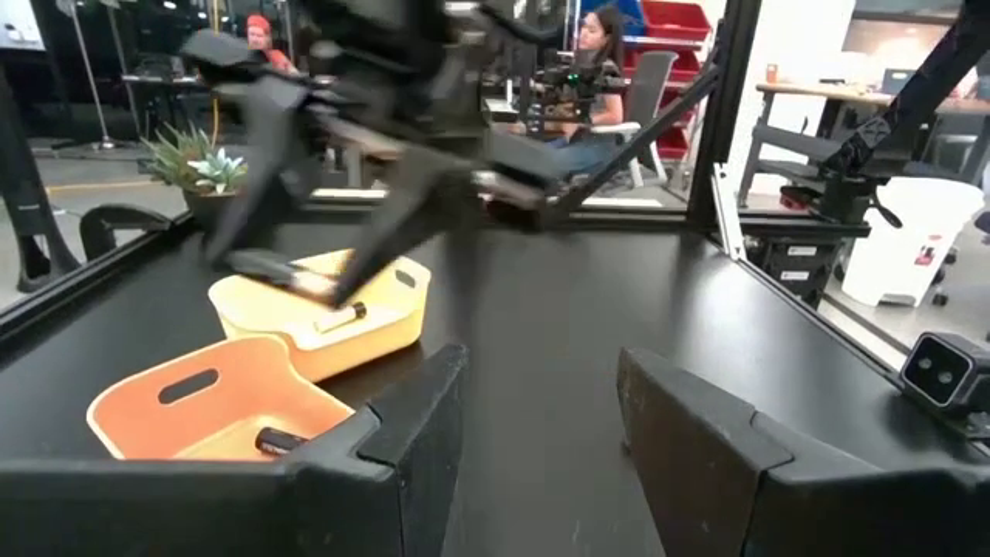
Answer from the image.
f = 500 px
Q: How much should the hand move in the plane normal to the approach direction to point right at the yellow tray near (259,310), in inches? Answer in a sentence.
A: Move the gripper 8.2 in left and 4.1 in down.
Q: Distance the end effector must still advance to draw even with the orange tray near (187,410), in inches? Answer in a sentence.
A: That'd be 6.0 in.
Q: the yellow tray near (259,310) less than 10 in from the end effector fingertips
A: No.
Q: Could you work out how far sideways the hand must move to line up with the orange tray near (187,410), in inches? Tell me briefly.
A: Looks like 7.7 in left.
